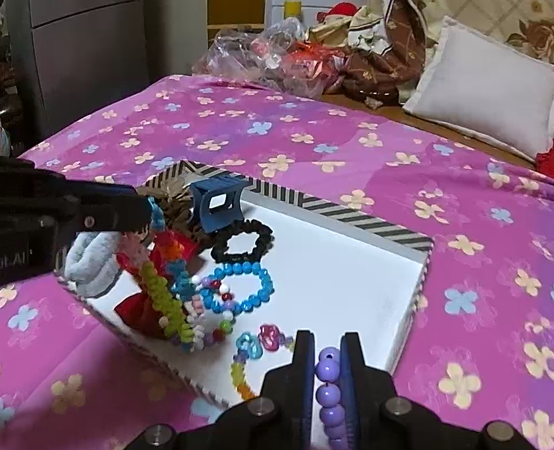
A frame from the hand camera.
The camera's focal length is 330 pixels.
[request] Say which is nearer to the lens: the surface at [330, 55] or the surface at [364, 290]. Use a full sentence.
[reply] Looking at the surface at [330, 55] and the surface at [364, 290], the camera sits closer to the surface at [364, 290].
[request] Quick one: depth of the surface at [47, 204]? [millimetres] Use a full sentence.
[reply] The range from the camera to the surface at [47, 204] is 102mm.
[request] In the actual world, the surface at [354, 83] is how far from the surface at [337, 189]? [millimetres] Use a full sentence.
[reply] The distance separating the surface at [354, 83] and the surface at [337, 189] is roughly 559mm.
